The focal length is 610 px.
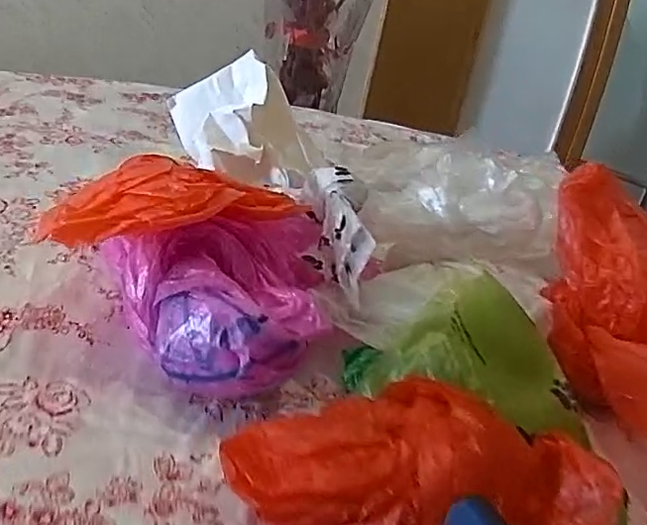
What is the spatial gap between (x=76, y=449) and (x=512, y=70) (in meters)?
0.979

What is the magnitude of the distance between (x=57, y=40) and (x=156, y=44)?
161 millimetres

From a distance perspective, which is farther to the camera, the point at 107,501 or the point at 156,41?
the point at 156,41

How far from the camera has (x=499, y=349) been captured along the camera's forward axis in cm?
22.6

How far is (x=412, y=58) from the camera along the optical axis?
945mm

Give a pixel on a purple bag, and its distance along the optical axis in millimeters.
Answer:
(225,309), 204 millimeters

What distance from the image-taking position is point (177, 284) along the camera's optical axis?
0.212m

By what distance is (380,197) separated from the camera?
0.963ft

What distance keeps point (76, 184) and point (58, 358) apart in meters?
0.155

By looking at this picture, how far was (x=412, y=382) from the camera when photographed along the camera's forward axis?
19.9 cm

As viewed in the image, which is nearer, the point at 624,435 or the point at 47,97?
the point at 624,435

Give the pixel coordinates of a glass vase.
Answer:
(313, 35)

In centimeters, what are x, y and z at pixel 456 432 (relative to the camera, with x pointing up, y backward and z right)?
(-4.9, -17.5, 4.1)

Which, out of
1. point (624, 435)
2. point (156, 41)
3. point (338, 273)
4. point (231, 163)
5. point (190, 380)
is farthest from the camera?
point (156, 41)

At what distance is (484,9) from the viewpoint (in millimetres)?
906

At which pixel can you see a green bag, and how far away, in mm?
[473,330], 223 mm

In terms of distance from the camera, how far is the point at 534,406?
21.8 centimetres

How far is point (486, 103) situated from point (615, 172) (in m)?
0.640

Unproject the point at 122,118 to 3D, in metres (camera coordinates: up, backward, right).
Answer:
(0.116, -0.453, -0.153)

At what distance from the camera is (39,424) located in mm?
192
